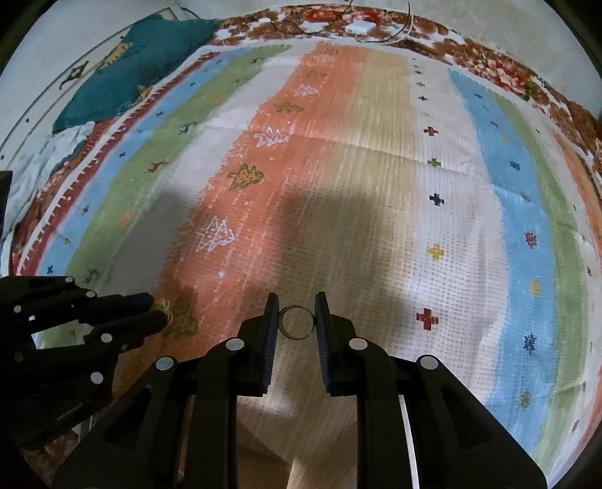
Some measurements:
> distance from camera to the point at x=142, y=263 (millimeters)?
191 millimeters
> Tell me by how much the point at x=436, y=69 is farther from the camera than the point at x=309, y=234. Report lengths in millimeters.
147 millimeters
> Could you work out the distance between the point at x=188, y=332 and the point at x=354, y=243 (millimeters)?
155 millimeters
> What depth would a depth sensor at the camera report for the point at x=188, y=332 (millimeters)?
163 millimeters
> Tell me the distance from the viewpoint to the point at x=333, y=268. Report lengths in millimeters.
178 millimeters
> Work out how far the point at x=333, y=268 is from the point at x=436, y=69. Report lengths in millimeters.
531 millimeters
